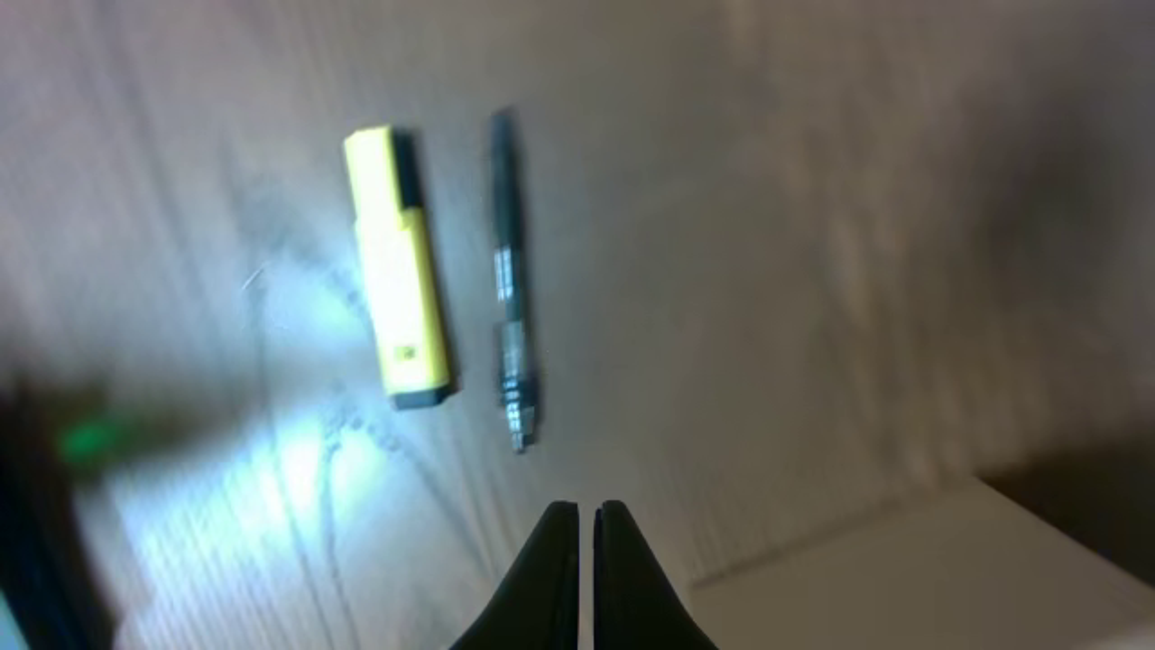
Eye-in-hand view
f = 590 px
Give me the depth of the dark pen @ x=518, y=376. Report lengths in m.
That's 0.253 m.

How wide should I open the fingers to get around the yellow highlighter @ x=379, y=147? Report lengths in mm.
27 mm, roughly.

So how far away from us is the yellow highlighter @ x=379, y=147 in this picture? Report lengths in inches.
I'd say 9.2 in.

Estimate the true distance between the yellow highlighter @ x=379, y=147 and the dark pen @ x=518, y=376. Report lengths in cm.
About 10.9 cm apart.

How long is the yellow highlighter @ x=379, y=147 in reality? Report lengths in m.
Maybe 0.115 m.

